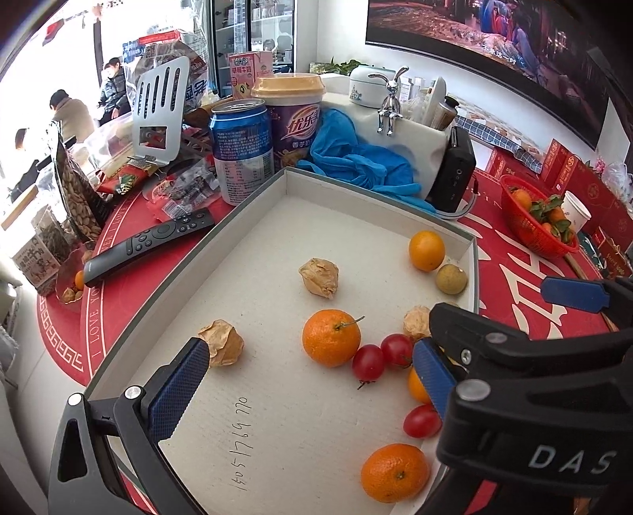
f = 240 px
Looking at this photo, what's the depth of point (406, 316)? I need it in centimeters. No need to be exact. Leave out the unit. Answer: 16
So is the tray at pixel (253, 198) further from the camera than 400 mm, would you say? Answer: No
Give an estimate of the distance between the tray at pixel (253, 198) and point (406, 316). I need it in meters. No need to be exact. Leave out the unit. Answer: 0.16
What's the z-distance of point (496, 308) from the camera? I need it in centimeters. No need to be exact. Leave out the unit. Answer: 18
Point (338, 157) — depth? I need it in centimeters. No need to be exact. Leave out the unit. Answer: 26
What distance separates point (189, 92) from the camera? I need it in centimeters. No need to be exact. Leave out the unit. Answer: 26
